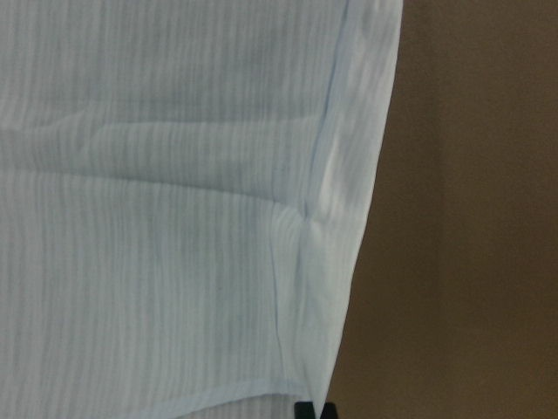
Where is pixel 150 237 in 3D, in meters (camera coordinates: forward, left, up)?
(0.195, 0.063, -0.014)

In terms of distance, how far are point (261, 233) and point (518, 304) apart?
124 mm

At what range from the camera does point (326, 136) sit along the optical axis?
189 mm

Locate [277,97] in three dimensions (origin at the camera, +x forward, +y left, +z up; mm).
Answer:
(191, 1, 52)

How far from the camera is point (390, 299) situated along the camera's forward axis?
191mm

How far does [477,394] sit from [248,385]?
109 millimetres

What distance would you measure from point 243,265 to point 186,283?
0.029m

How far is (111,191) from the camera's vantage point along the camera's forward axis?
0.196m

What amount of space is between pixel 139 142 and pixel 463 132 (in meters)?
0.153

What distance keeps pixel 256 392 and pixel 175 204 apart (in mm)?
98

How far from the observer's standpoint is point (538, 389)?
0.618ft

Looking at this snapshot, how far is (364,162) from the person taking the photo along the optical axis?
7.42 inches

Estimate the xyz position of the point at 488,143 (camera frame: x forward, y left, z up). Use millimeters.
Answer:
(188, -97, 30)

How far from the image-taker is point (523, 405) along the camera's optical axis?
0.620 ft

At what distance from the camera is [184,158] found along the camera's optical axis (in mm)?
193

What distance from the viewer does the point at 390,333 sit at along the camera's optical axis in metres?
0.191

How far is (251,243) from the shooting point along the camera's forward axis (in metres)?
0.192

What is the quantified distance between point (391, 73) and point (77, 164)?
15.6 centimetres
